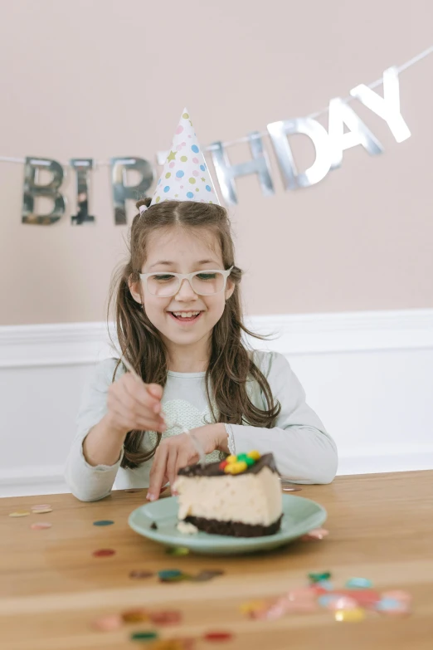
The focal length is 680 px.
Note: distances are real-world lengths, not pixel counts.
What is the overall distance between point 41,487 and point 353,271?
1.22m

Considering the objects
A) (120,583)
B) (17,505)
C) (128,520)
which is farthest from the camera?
(17,505)

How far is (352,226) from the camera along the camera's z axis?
2234 mm

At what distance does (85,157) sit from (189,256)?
927mm

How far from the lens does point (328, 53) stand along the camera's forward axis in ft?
7.21

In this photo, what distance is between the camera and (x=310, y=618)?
555 mm

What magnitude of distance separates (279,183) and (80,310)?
750 mm

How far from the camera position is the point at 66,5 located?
2088mm

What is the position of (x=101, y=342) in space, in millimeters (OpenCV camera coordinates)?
(-356, 54, 2104)

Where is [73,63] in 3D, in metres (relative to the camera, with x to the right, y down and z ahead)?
(-0.44, -0.81, 2.10)

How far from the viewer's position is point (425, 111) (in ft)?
7.40

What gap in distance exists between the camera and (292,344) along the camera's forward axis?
219cm

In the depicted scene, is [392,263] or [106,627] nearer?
[106,627]

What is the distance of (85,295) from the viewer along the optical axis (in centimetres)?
211

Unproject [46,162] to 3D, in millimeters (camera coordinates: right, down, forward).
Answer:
(-517, -493, 2059)

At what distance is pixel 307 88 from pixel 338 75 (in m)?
0.11

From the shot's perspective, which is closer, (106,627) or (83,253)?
(106,627)

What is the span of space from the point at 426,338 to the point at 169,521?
1.60 metres

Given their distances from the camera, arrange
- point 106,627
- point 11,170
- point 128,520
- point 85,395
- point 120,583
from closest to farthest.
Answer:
point 106,627 < point 120,583 < point 128,520 < point 85,395 < point 11,170

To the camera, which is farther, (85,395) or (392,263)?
(392,263)

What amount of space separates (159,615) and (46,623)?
0.31 feet

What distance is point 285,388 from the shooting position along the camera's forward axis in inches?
56.7

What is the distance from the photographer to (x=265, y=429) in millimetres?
1203
